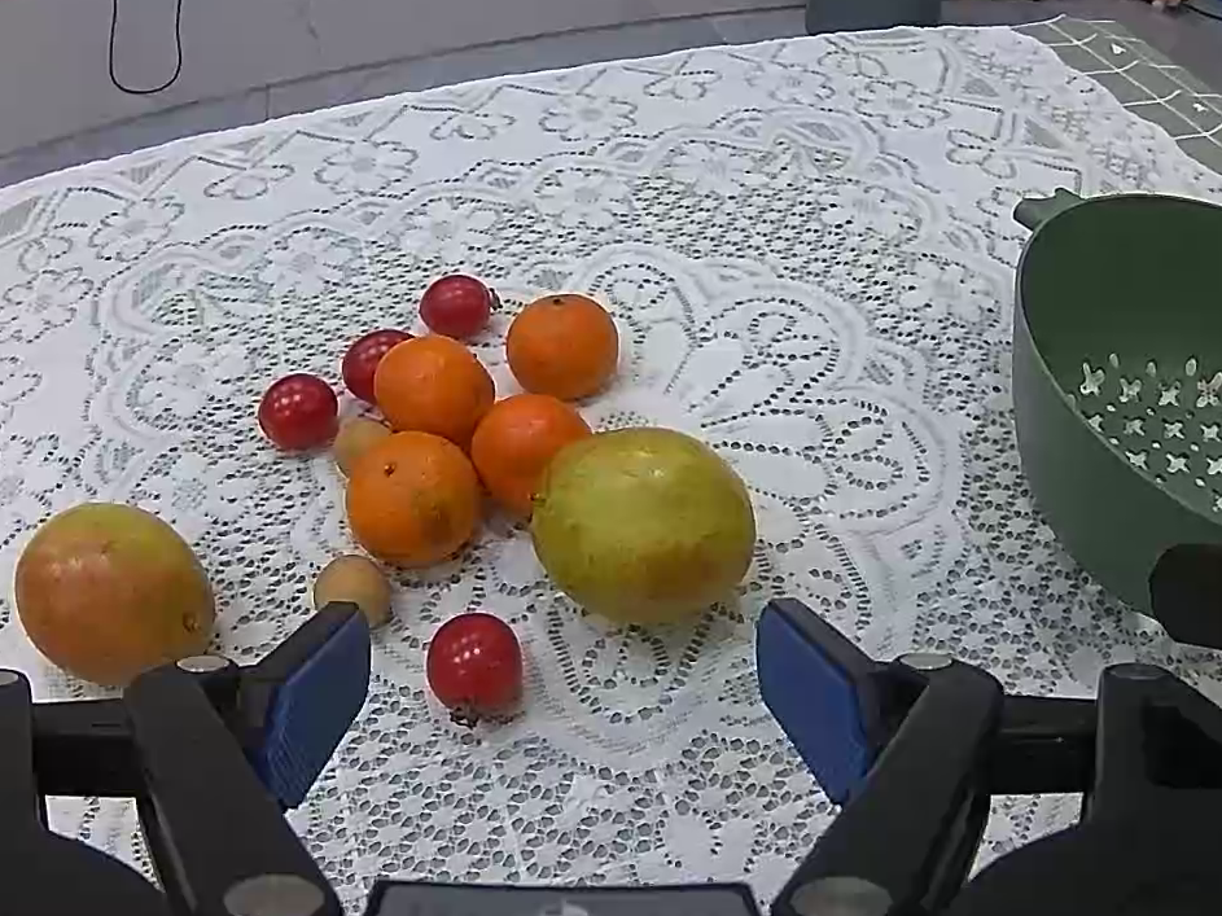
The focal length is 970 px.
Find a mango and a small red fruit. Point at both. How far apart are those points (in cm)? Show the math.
Mango: at (113, 591), depth ≈ 27.7 cm
Small red fruit: at (476, 662), depth ≈ 28.5 cm
Offset in the image plane ≈ 11.6 cm
Depth offset = 28.5 − 27.7 = 0.8 cm
Total distance = √(offset in the image plane² + depth offset²) = √(11.6² + 0.8²) = 11.6 cm
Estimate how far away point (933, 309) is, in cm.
42.5
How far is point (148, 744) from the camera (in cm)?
8.2
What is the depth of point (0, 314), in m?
0.47
